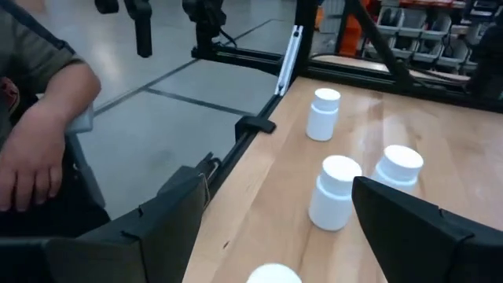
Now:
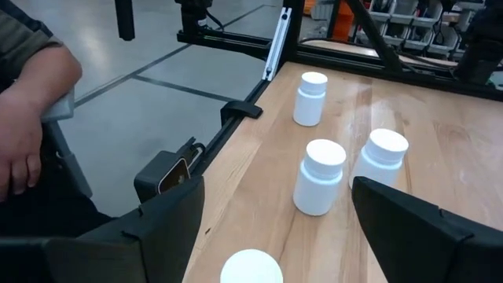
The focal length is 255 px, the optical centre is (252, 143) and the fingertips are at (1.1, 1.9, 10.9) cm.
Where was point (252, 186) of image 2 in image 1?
[268, 201]
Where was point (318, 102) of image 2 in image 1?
[331, 118]
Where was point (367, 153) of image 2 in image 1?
[382, 169]
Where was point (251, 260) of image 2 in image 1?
[272, 275]
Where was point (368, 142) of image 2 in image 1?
[383, 158]
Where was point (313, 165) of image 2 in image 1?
[328, 181]
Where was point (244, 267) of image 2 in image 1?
[265, 281]
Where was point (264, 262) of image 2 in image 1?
[285, 277]
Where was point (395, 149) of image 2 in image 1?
[410, 166]
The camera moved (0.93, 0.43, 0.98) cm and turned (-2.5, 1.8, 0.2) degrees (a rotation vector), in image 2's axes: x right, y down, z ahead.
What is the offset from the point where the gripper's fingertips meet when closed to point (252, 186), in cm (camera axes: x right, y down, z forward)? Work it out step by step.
Same point in image 1: (268, 201)
Lens distortion: small
Corrected for the turn = (268, 201) rotated by (2.5, -1.8, -0.2) degrees = (260, 189)
Parallax in x = 260 - 252 = 8 px, too small to triangulate
Estimated depth ≈ 27.9 cm
Right of the camera = (x - centre x) × depth / focal length = (252 - 252) × 27.9 / 255 = 0.0 cm
Down from the camera = (y - centre y) × depth / focal length = (186 - 143) × 27.9 / 255 = 4.7 cm
Offset = (right, down, depth) - fingertips = (0.0, 4.7, 27.9) - (1.1, 1.9, 10.9) = (-1.1, 2.8, 17.0) cm
Would the fingertips close on that exact spot? no
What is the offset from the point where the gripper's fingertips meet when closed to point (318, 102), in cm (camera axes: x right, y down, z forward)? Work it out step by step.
Same point in image 1: (331, 118)
Lens distortion: small
Corrected for the turn = (331, 118) rotated by (2.5, -1.8, -0.2) degrees = (323, 107)
Parallax in x = 323 - 318 = 5 px, too small to triangulate
Estimated depth ≈ 34.9 cm
Right of the camera = (x - centre x) × depth / focal length = (318 - 252) × 34.9 / 255 = 9.0 cm
Down from the camera = (y - centre y) × depth / focal length = (102 - 143) × 34.9 / 255 = -5.6 cm
Offset = (right, down, depth) - fingertips = (9.0, -5.6, 34.9) - (1.1, 1.9, 10.9) = (7.9, -7.5, 24.0) cm
Would the fingertips close on that exact spot? no
